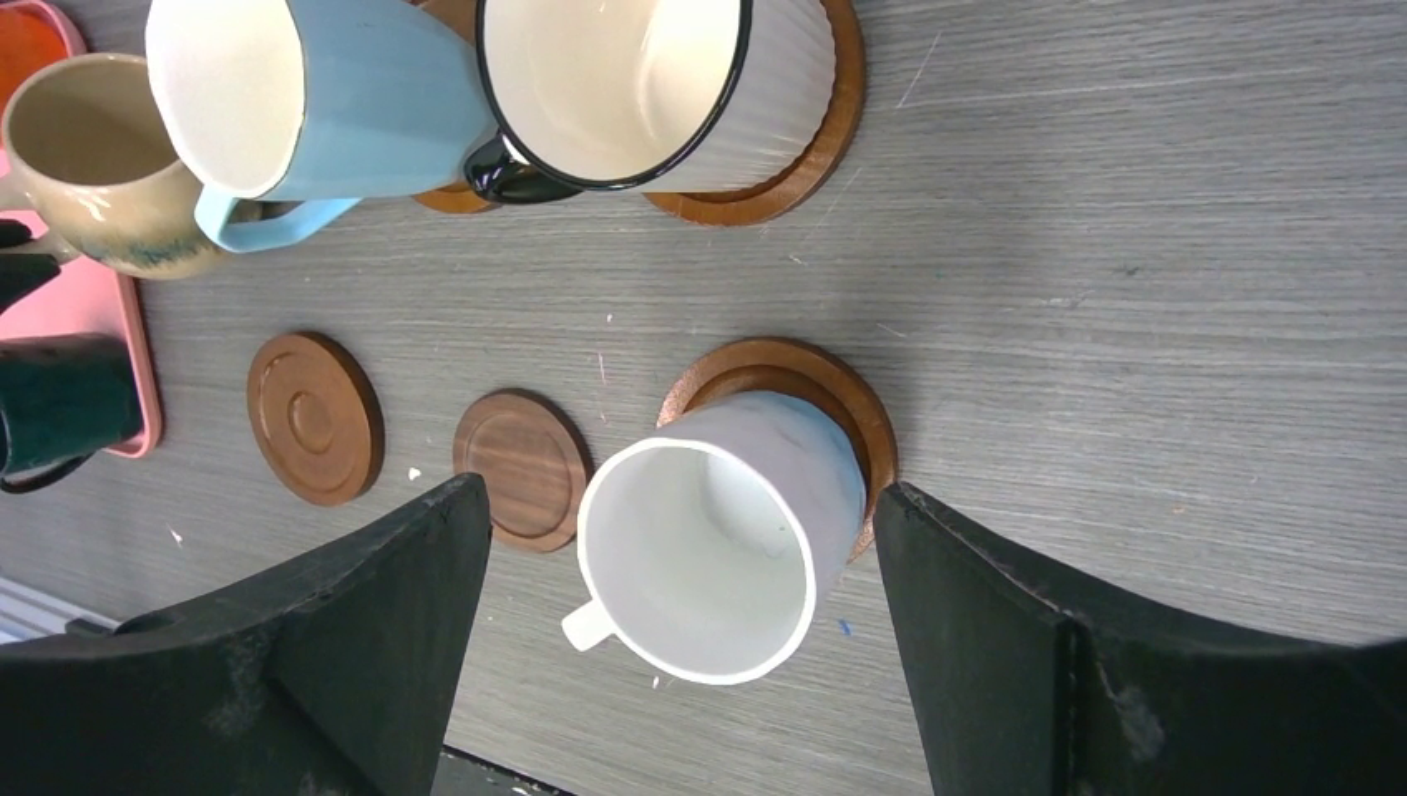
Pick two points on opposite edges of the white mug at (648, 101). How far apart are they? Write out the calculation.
Actual span ~ 11.6 cm
Opposite edges: (490, 101), (828, 101)
Apparent span = 828 - 490 = 338 px
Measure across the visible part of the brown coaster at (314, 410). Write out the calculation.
Actual span ~ 10.7 cm
Opposite edges: (276, 338), (355, 497)
Apparent span = sqrt((355 - 276)**2 + (497 - 338)**2) = 178 px
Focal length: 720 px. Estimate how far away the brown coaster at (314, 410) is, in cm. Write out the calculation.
Depth = focal length * actual span / apparent span = 720 * 10.7 / 178 = 43.3 cm
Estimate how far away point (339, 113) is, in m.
0.242
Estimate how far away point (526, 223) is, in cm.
34.8
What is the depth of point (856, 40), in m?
0.258
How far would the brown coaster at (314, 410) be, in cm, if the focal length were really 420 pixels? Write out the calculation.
Depth = focal length * actual span / apparent span = 420 * 10.7 / 178 = 25.2 cm
